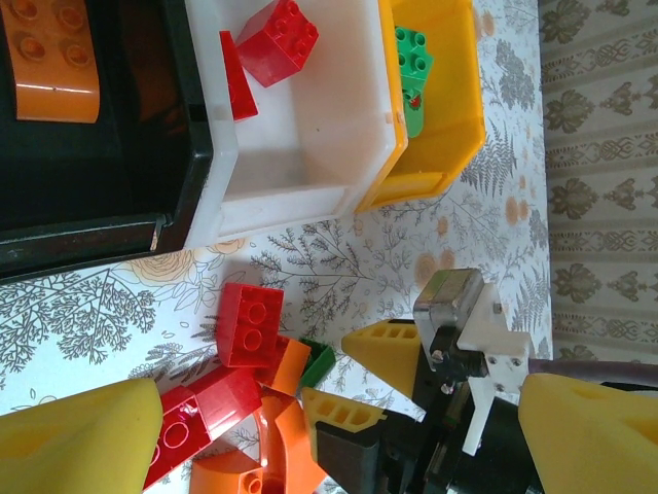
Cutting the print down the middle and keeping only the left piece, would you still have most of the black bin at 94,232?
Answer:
yes
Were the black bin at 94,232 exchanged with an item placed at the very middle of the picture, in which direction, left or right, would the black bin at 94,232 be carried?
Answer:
right
